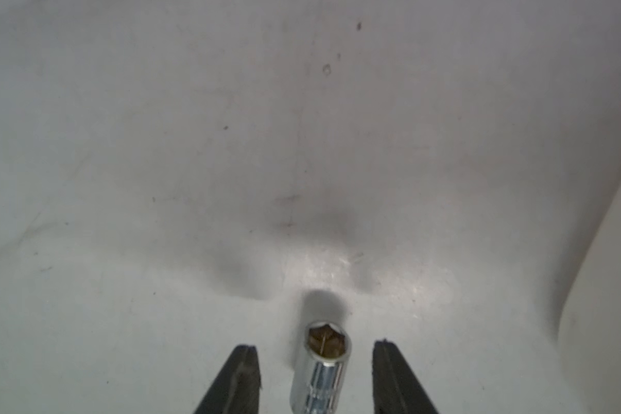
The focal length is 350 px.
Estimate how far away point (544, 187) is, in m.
0.096
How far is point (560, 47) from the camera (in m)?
0.084
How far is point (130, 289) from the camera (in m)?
0.108
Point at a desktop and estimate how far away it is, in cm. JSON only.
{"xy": [62, 172], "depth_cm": 9.5}
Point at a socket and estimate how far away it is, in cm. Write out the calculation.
Pixel: (319, 385)
Opposite edges: (294, 367), (343, 379)
Apparent size = √((343 - 294)² + (379 - 367)²) = 50 px
True size ≈ 1.6 cm
Distance from the camera = focal length · true size / apparent size = 350 · 1.6 / 50 = 11.2 cm
